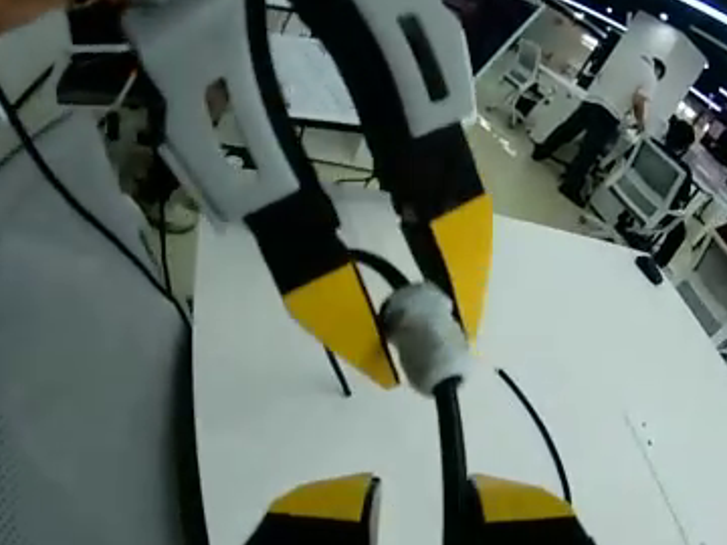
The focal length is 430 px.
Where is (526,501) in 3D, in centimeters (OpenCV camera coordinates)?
(3.5, 5.2, 8.1)

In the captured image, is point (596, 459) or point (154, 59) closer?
point (154, 59)

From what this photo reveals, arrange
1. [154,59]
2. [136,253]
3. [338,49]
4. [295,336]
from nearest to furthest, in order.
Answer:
[154,59] < [338,49] < [136,253] < [295,336]

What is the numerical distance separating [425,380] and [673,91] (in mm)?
5884

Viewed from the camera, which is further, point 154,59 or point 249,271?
point 249,271

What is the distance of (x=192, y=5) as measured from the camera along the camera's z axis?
0.070m

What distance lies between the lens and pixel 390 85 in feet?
0.306

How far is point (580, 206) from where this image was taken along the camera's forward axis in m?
3.291

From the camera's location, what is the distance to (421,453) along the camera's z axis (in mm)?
381

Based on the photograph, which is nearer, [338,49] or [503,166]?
[338,49]

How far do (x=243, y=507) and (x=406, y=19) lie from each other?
1.097 ft

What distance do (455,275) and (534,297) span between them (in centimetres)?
58.9

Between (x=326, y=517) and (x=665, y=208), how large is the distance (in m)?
2.932

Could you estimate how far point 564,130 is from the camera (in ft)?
11.110

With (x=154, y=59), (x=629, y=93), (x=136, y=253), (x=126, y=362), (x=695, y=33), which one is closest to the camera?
(x=154, y=59)

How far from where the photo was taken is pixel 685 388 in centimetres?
62.6

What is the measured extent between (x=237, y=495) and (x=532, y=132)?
4456mm

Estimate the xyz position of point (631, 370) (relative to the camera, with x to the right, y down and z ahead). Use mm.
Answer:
(446, 164, 601)

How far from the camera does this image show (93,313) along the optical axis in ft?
0.801

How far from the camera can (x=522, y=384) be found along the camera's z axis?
1.626 ft

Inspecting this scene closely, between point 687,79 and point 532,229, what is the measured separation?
534.9 centimetres

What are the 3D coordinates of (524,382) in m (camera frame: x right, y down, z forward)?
(0.201, 0.140, 0.499)

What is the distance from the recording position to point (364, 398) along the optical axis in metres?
0.408
